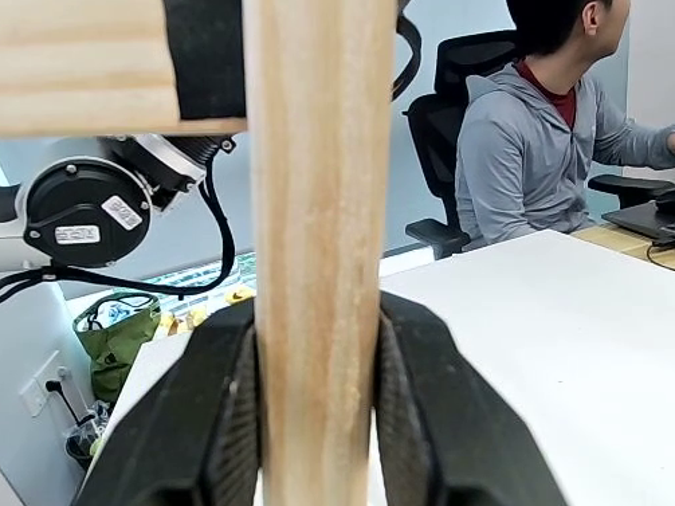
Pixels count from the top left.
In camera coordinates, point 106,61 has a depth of 8.1 centimetres.
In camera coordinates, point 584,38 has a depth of 90.1 centimetres.
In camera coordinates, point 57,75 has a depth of 8.0 centimetres.
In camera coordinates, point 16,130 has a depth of 8.2 centimetres.
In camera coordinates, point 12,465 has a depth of 94.3 centimetres.
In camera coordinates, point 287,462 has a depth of 8.0 centimetres.
